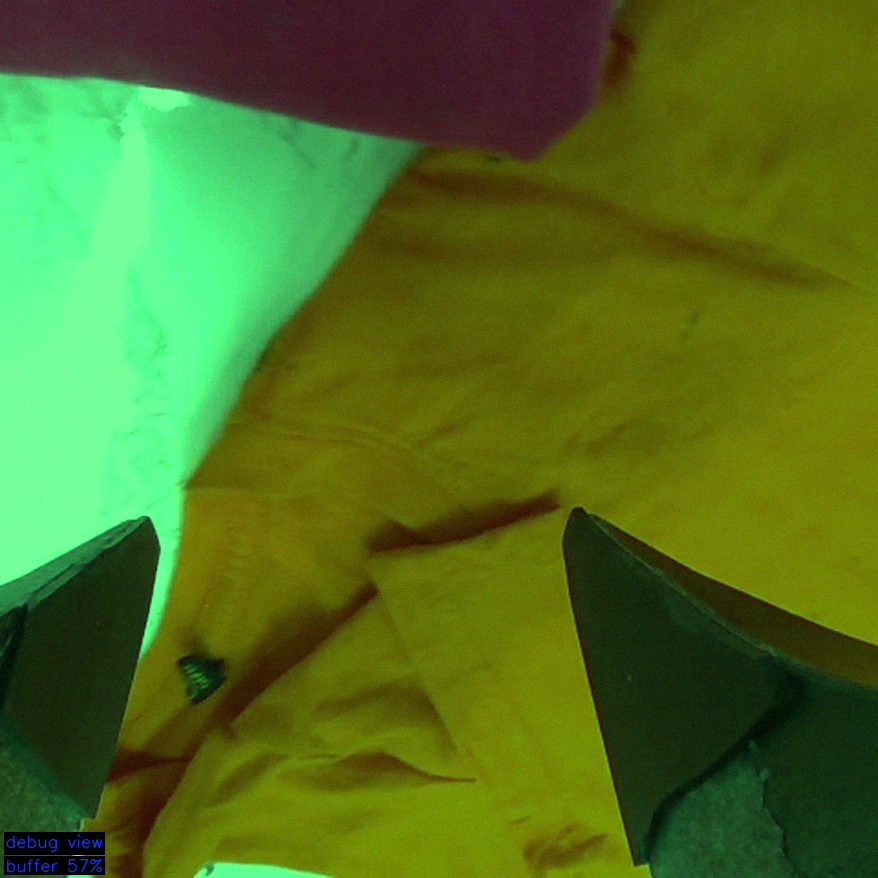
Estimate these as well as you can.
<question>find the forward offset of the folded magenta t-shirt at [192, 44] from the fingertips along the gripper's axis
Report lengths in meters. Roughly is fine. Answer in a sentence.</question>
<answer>The axial distance from the jaws to the folded magenta t-shirt at [192, 44] is 0.04 m.</answer>
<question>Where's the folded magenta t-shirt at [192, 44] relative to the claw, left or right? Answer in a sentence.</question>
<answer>The folded magenta t-shirt at [192, 44] is positioned to the gripper's left.</answer>
